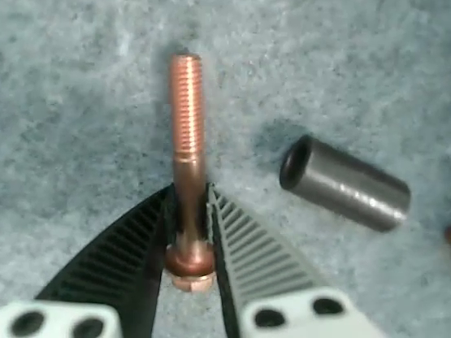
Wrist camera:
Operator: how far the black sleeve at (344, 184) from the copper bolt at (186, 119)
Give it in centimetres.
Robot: About 4.9 centimetres.
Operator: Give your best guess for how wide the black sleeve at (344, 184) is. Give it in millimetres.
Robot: About 17 millimetres.
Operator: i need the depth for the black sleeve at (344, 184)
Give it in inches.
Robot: About 4.1 inches.
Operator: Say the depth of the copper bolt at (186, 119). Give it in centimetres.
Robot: About 10.4 centimetres.
